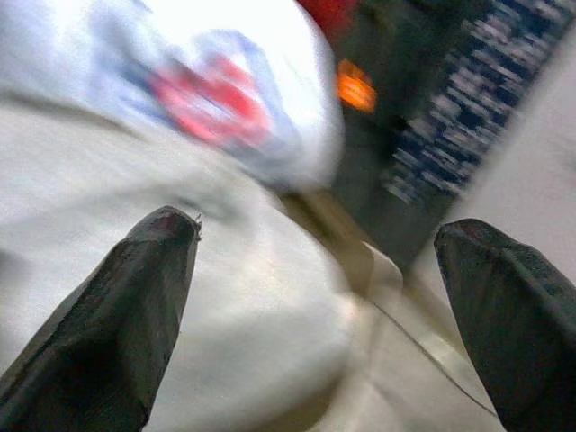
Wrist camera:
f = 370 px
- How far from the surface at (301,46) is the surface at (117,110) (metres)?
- approximately 0.197 m
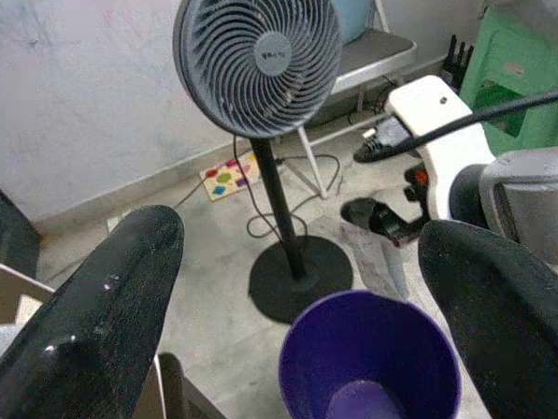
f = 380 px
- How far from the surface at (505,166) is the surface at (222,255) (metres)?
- approximately 1.005 m
